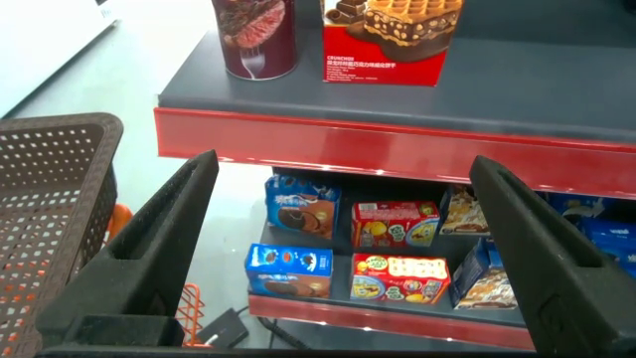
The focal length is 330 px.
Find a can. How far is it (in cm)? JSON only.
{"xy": [254, 21], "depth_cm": 23.9}
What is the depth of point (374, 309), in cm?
54.3
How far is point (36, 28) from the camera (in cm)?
184.7
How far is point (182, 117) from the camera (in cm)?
25.6
